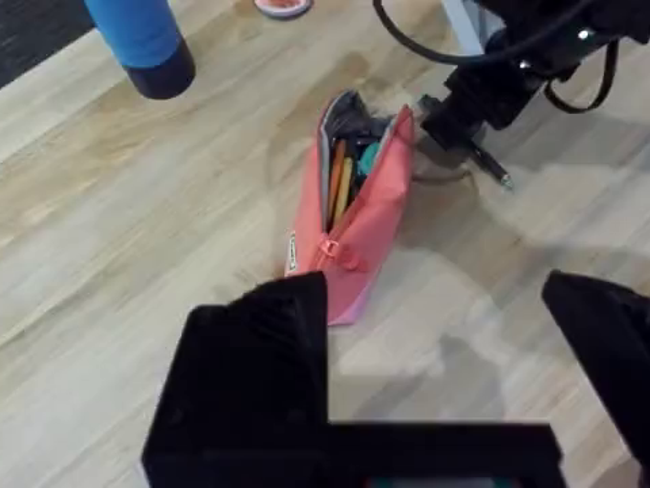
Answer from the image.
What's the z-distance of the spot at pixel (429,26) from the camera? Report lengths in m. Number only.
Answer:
0.594
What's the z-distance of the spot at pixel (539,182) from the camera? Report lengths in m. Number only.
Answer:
0.528
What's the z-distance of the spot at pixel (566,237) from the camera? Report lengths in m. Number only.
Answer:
0.509
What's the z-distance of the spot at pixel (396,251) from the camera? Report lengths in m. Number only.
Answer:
0.508
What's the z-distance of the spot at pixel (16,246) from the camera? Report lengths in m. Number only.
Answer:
0.520
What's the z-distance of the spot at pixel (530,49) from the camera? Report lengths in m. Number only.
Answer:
0.373
